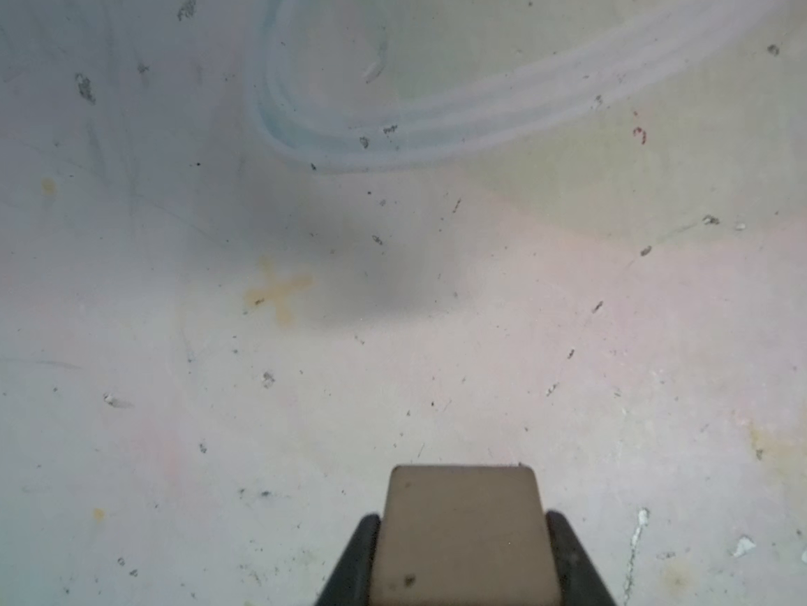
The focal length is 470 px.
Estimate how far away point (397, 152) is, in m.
0.149
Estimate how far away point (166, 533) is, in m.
0.181
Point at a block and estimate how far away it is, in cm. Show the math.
Pixel: (463, 553)
Opposite edges: (375, 553), (551, 553)
Size in the image = 551 - 375 = 176 px
Physical size ≈ 3.0 cm
Depth = focal length × physical size / size in the image = 470 × 3.0 / 176 = 8.0 cm
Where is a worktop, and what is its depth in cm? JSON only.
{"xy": [532, 275], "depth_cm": 15.4}
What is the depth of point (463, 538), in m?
0.081
